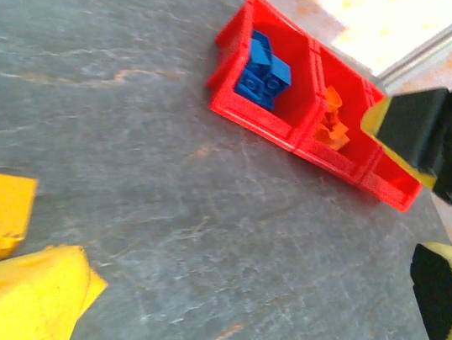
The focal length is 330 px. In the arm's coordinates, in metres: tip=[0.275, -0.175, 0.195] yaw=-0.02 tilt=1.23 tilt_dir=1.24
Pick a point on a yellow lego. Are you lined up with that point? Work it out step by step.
Yellow lego: at (6, 196)
Going straight down, the gripper lands at: (64, 333)
Offset right in the picture ≈ -0.062 m
Offset up in the picture ≈ 0.063 m
Picture right, in the arm's axes = (cos(yaw), sin(yaw)) = (cos(-0.02), sin(-0.02)) = (1.000, -0.020)
Picture up, in the arm's axes = (-sin(yaw), cos(yaw)) = (0.020, 1.000)
Move = offset right × picture right + offset up × picture up = -0.062 × (1.000, -0.020) + 0.063 × (0.020, 1.000) = (-0.061, 0.064) m
New position = tip + move = (0.275, -0.175) + (-0.061, 0.064) = (0.214, -0.111) m
Length of the move = √((-0.061)² + 0.064²) = 0.088 m
Lined up (within 0.02 m)? 0.088 ≥ 0.02, so no
